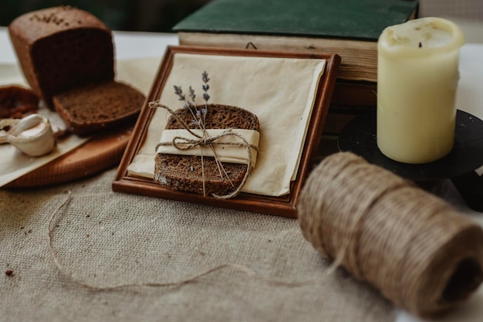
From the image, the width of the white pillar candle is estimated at 0.071 m.
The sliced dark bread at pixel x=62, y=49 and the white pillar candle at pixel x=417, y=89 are 0.491 m apart.
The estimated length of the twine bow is 0.129 m.
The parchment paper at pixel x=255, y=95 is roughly 0.167 m across.
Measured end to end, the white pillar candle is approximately 0.133 m.
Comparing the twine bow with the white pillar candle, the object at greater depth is the twine bow.
